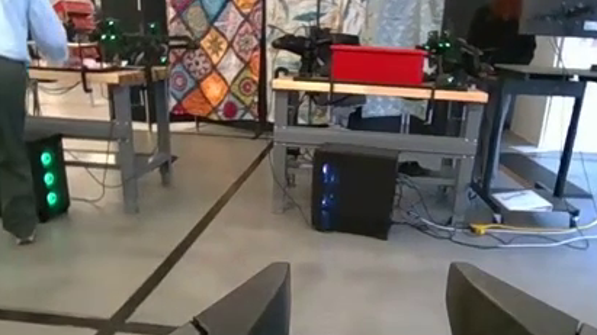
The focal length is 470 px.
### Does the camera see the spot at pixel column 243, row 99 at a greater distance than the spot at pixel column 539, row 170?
Yep

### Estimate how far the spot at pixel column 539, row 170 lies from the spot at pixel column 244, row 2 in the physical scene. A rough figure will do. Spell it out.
Three hundred forty-five centimetres

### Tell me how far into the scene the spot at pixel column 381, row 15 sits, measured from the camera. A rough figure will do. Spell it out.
Five hundred twenty-five centimetres

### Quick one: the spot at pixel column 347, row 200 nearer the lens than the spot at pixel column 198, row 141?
Yep

